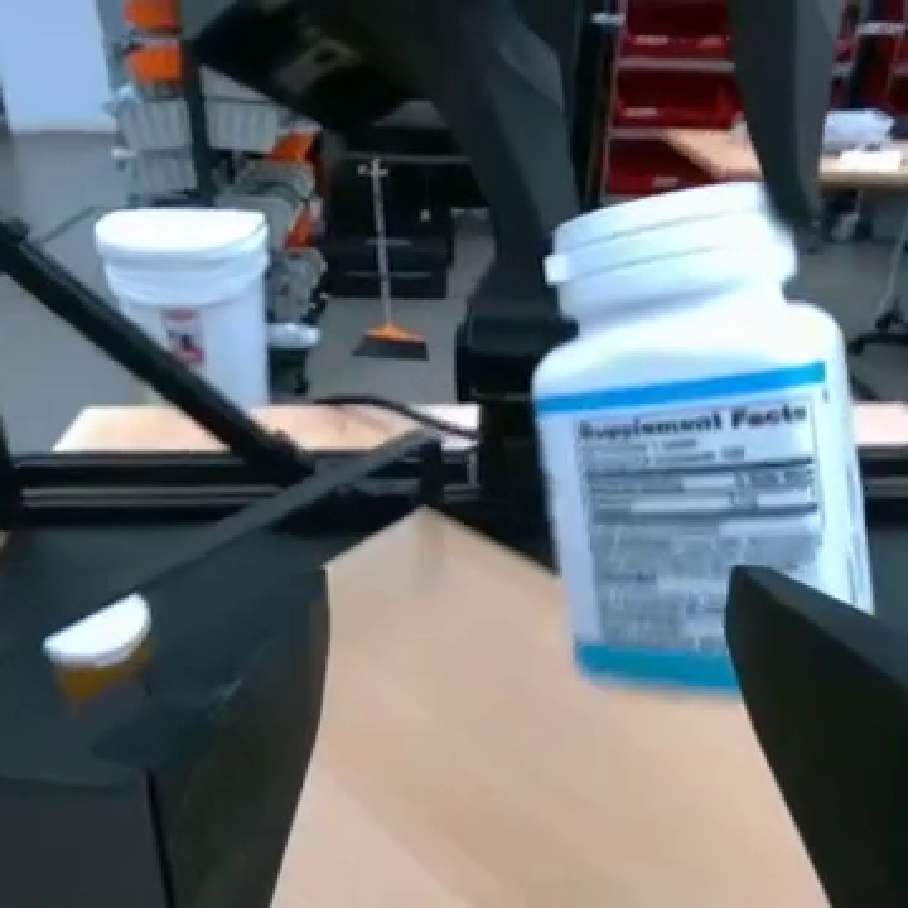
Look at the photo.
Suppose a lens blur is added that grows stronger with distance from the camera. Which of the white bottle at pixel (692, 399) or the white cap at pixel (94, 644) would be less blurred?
The white bottle
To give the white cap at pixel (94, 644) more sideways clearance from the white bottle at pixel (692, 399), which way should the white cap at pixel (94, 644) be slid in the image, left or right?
Left
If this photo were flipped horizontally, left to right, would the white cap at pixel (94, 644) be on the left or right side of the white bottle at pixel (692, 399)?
Right
